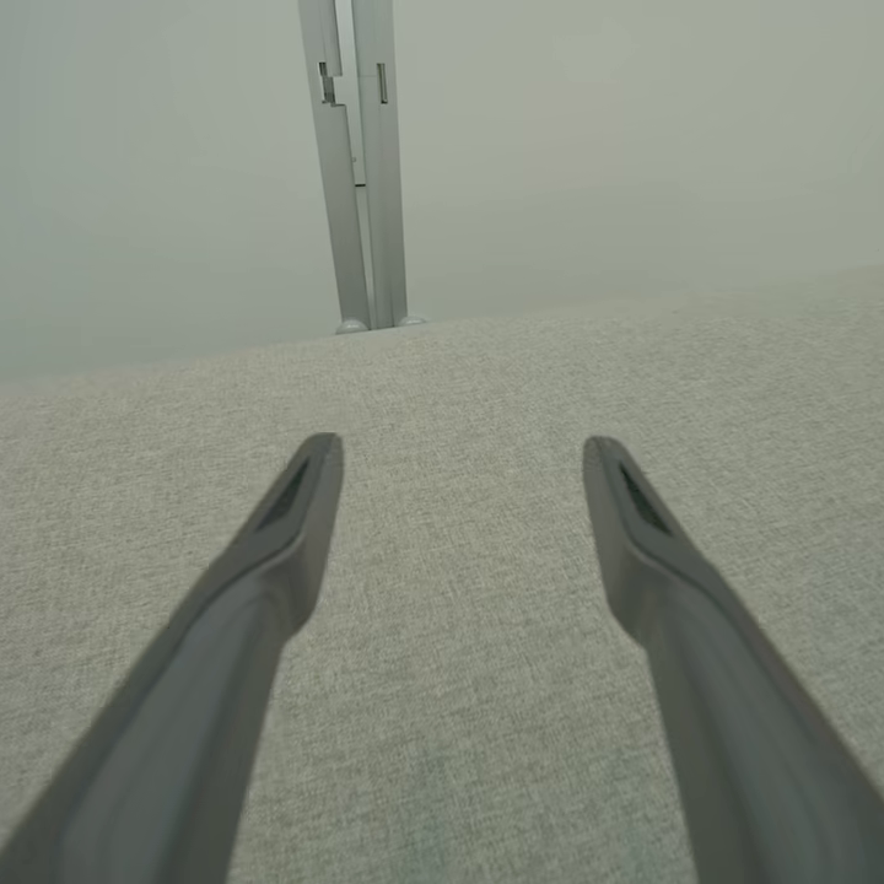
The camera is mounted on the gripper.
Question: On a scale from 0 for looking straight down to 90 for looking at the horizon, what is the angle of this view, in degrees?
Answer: 53 deg

